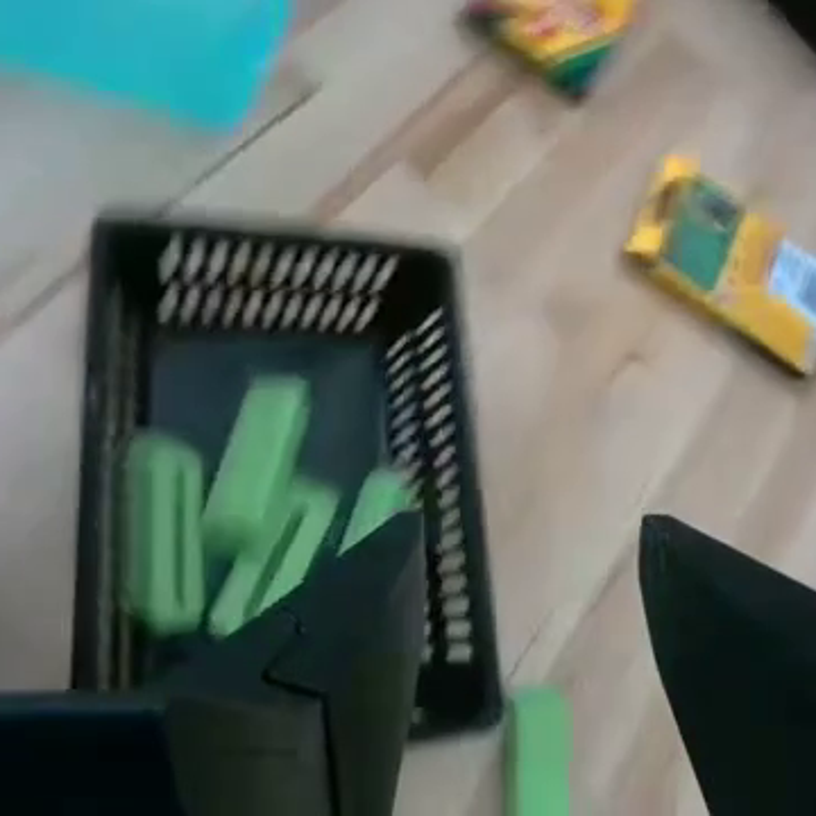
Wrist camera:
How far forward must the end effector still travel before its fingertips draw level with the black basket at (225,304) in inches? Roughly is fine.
6 inches

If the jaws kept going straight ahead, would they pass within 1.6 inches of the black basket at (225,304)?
no

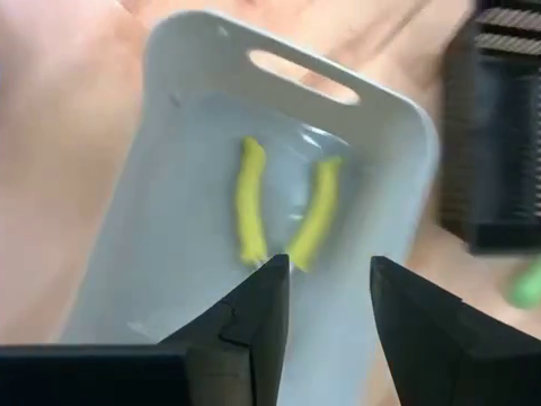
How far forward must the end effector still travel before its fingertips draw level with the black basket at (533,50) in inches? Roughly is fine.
7 inches

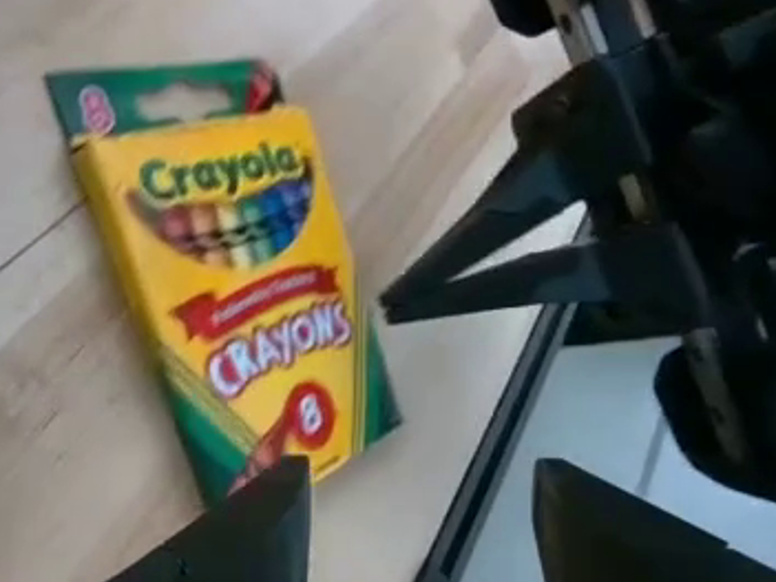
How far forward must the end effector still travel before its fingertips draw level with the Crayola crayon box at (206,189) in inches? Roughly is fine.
3 inches

